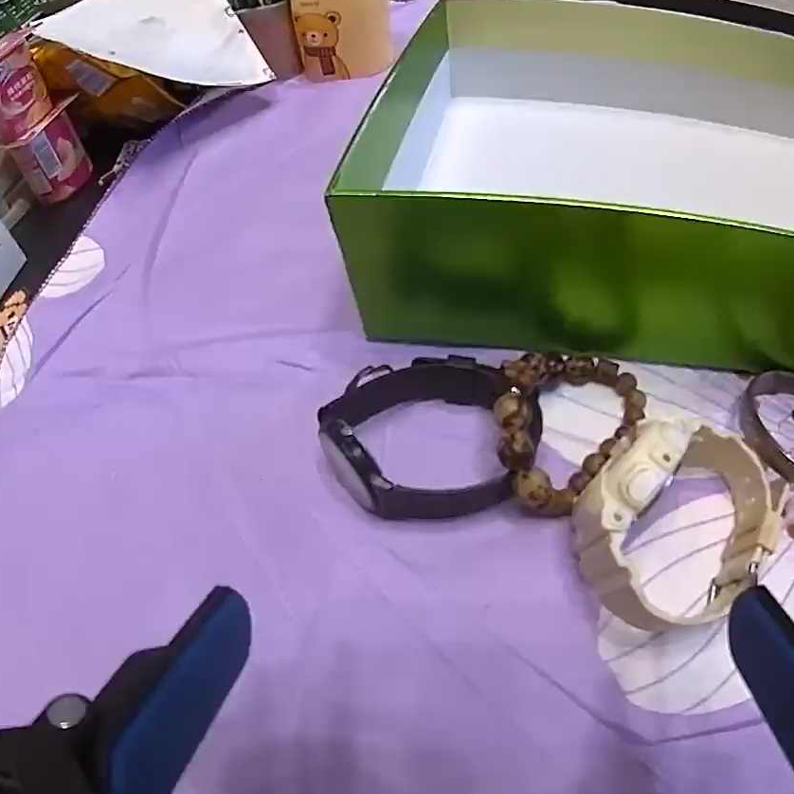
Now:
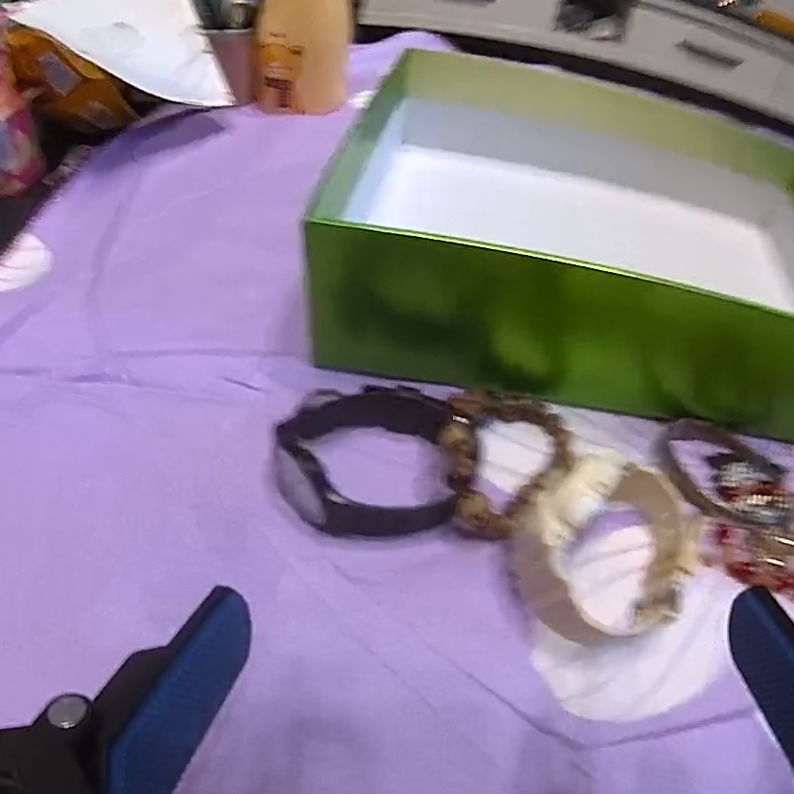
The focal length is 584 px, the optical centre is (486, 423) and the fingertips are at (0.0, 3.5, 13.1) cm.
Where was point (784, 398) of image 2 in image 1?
out of view
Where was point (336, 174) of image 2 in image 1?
[365, 142]
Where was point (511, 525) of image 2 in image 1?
[574, 501]
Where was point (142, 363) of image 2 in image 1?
[196, 353]
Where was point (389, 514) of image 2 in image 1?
[441, 497]
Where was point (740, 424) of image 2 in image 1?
out of view
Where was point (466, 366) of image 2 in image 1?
[529, 327]
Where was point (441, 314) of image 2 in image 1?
[498, 275]
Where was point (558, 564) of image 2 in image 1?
[616, 548]
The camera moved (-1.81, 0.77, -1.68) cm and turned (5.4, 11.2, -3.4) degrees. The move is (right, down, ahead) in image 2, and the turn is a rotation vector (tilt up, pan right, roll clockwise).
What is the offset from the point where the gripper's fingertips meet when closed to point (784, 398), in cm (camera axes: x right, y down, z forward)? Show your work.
In image 1: out of view, so can't triangulate
Depth ≈ 23.3 cm
Right of the camera ≈ 13.2 cm
Down from the camera ≈ -1.1 cm
From the fingertips = (right, down, depth) - fingertips = (13.2, -1.1, 23.3) - (0.0, 3.5, 13.1) = (13.2, -4.6, 10.2) cm
Between the fingers? no
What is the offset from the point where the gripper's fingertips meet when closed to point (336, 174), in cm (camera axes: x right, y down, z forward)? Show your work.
In image 1: (365, 142)
Lens distortion: noticeable, but triangulation still works here
With the camera's turn undone = (365, 142) rotated by (-5.4, -11.2, 3.4) degrees = (263, 183)
Parallax in x = 263 - 336 = -73 px
Pixels from centre = 263 - 486 = -223 px
Depth = (focal length * move right - pixels from centre * move ahead) / parallax = (584 * (-1.81) - (-223) * (-1.68)) / (-73) = (-1057.04 - 374.64) / (-73) = -1431.68 / (-73) = 19.6 cm
Right of the camera ≈ -5.5 cm
Down from the camera ≈ -9.2 cm
From the fingertips = (right, down, depth) - fingertips = (-5.5, -9.2, 19.6) - (0.0, 3.5, 13.1) = (-5.5, -12.7, 6.5) cm
Between the fingers? no
